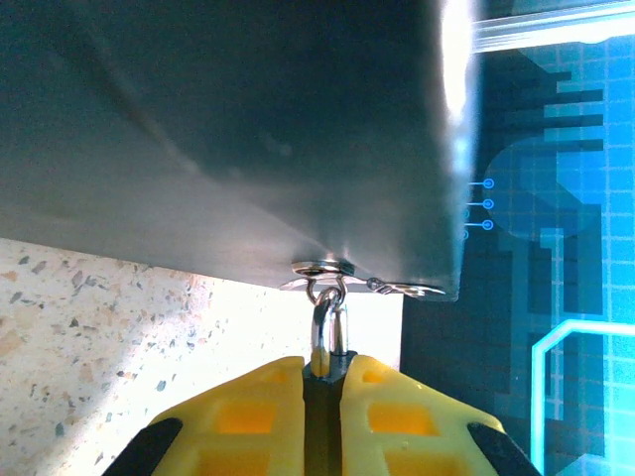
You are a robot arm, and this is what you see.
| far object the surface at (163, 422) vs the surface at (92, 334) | The surface at (92, 334) |
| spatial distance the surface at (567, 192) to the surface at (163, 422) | 28 inches |
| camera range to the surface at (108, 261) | 4 inches |
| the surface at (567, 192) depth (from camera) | 25 inches |
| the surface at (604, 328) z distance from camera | 23 inches |
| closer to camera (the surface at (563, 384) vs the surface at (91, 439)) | The surface at (91, 439) |
